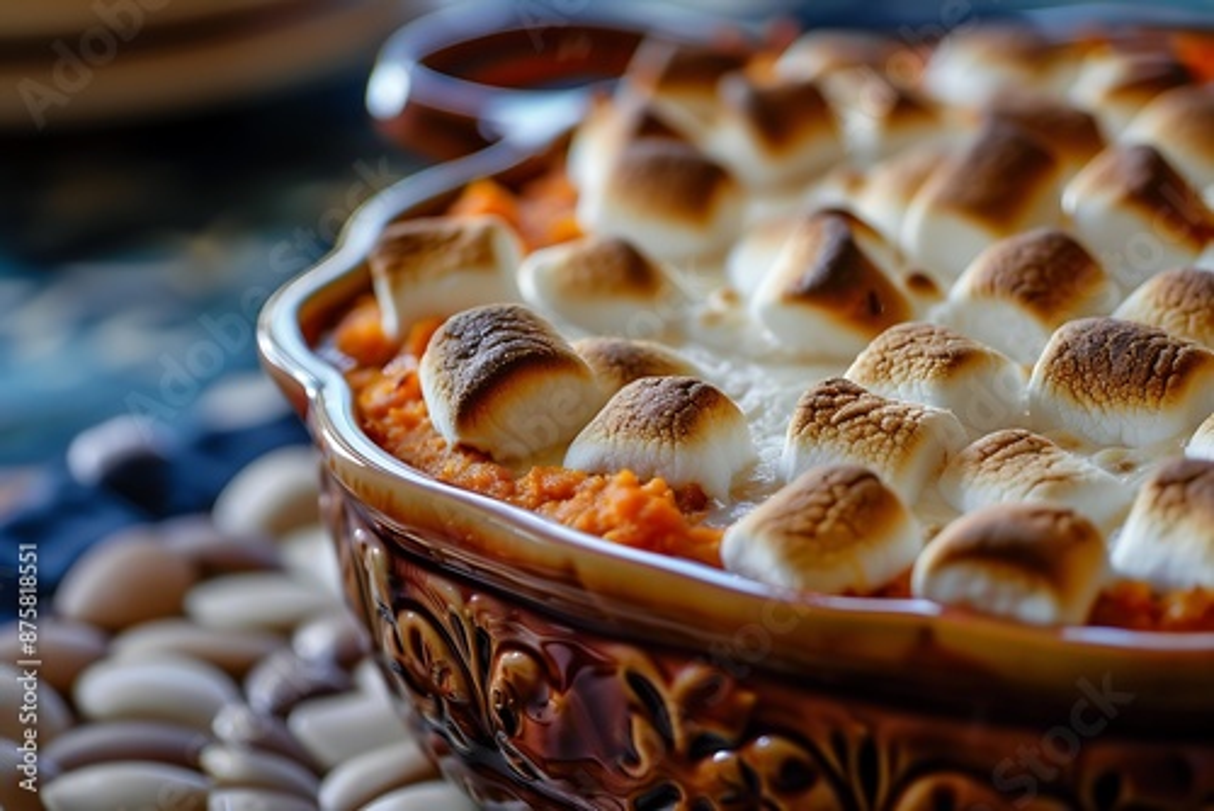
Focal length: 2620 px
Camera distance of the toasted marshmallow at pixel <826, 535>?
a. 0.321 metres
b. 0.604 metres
a
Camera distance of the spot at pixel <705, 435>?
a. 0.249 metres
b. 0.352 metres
b
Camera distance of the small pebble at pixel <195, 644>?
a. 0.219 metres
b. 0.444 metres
b
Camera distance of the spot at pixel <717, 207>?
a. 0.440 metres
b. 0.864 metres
a
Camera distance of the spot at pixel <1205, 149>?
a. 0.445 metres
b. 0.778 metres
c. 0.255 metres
a
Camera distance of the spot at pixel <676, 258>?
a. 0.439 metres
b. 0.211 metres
a
